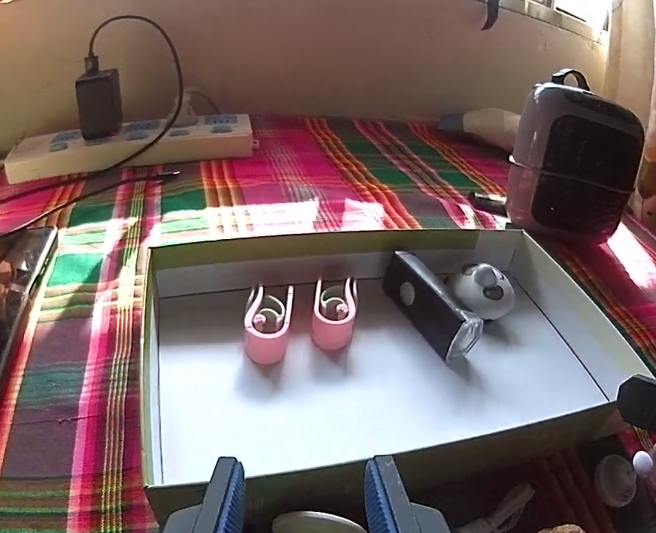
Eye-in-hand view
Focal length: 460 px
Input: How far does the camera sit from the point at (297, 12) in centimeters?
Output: The point at (297, 12) sits about 49.9 cm away.
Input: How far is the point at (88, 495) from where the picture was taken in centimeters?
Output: I'd say 15.2 cm.
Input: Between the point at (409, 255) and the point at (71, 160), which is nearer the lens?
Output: Should be the point at (409, 255).
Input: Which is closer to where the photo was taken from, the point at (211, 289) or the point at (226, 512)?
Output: Going with the point at (226, 512).
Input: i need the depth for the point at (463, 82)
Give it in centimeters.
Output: Roughly 59.2 cm.
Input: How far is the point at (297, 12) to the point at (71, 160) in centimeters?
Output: Estimated: 30.7 cm.
